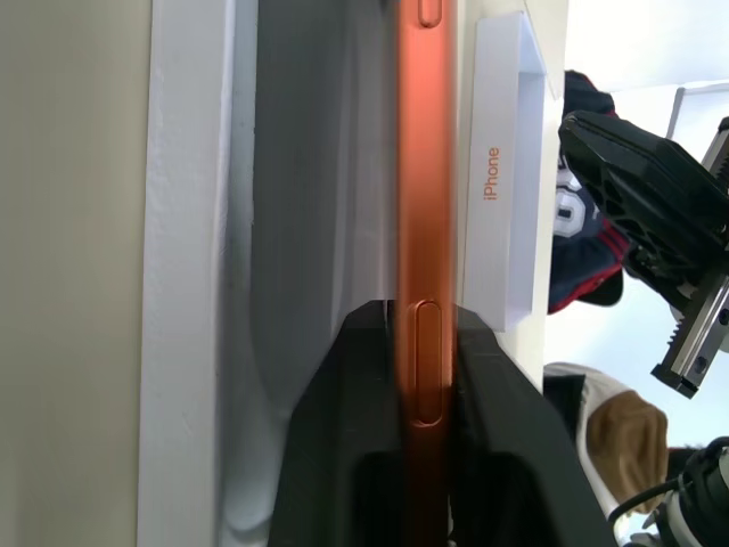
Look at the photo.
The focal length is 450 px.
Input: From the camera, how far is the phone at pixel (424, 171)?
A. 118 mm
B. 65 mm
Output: B
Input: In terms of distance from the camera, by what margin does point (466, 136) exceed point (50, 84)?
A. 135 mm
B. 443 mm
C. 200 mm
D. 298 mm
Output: C
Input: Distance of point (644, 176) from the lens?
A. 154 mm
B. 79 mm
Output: A
